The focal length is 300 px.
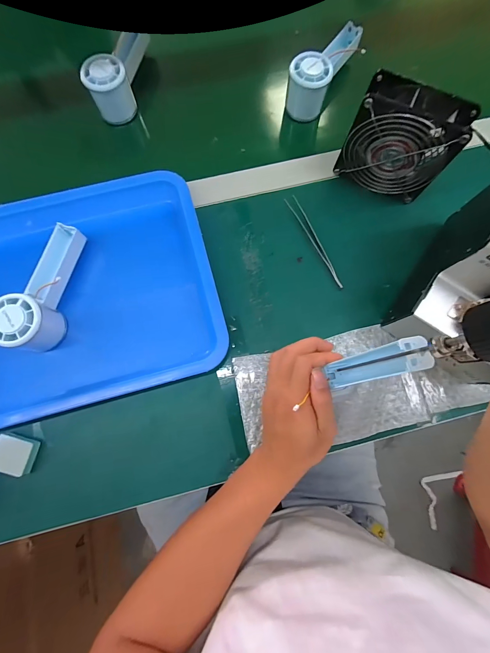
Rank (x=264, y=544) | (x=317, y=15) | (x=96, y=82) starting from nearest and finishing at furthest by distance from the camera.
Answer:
(x=264, y=544), (x=96, y=82), (x=317, y=15)

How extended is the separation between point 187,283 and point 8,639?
753 mm

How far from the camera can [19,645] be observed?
0.582 meters

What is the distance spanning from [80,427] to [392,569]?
0.377m

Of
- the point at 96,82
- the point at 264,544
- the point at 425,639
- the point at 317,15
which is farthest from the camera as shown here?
the point at 317,15

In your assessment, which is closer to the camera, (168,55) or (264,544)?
(264,544)

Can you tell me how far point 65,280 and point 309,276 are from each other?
0.306 metres

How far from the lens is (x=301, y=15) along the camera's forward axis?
125.4cm

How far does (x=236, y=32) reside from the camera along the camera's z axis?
4.194ft

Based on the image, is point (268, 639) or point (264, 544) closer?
point (268, 639)

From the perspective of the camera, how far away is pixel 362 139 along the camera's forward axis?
1.177 ft

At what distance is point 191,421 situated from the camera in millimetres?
373

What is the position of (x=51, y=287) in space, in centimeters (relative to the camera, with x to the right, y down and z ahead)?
(-22.5, -4.5, 35.0)

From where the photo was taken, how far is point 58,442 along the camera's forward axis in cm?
36.8

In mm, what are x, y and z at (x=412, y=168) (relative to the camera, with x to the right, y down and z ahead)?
(204, -192, 368)

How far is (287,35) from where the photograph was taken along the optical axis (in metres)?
1.299

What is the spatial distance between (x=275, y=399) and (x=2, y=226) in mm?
407

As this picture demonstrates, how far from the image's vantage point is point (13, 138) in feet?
3.002

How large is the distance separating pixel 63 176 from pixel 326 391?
1174 mm

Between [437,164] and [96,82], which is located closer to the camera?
[437,164]

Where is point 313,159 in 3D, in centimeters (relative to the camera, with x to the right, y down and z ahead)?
(9.6, -23.1, 41.8)

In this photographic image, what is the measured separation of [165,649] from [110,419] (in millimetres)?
228

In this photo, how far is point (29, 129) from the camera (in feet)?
3.033
